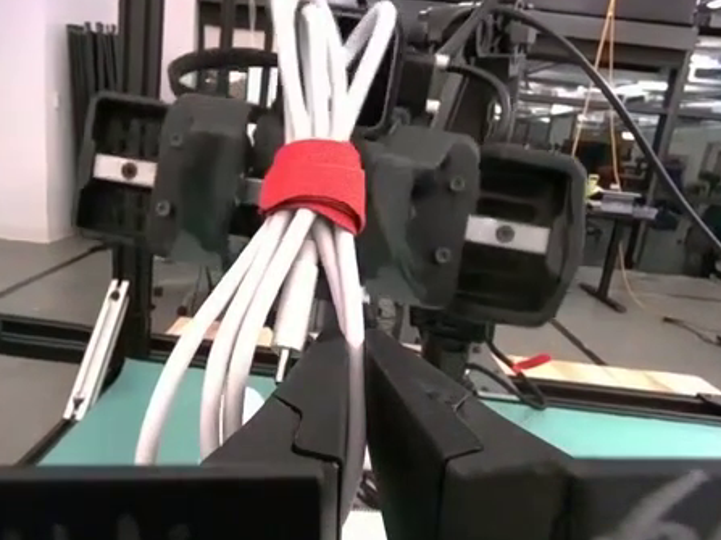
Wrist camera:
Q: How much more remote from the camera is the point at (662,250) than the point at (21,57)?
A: 145 centimeters.
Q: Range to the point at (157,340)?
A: 61 centimeters.
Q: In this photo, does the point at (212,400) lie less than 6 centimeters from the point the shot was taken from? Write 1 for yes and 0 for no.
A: 0
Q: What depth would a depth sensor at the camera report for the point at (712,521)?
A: 4 centimeters.
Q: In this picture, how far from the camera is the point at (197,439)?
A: 46 centimeters.
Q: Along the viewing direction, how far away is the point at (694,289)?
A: 466 centimeters.
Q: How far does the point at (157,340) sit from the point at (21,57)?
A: 367 centimeters.
